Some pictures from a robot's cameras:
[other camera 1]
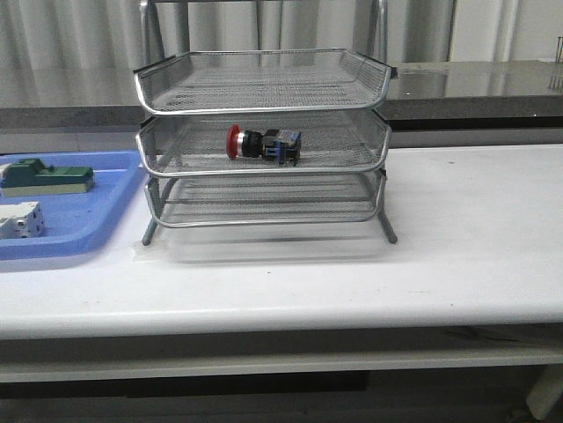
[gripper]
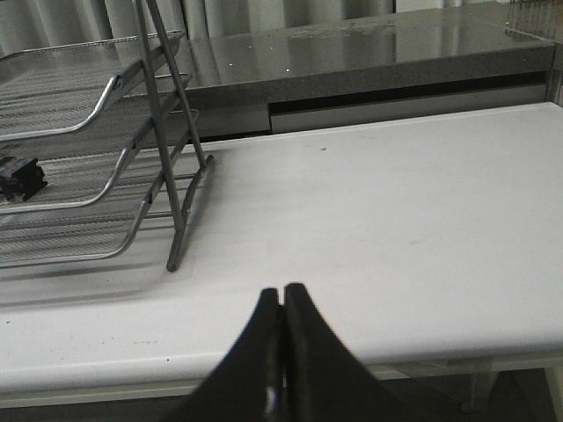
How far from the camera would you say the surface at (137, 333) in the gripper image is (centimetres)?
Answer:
37.0 cm
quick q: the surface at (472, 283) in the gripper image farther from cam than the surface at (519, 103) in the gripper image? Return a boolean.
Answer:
false
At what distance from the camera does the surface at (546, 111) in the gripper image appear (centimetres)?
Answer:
68.4 cm
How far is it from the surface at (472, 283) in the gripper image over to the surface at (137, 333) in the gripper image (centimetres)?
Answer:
28.8 cm
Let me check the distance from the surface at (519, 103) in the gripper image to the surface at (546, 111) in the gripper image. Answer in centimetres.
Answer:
4.6 cm
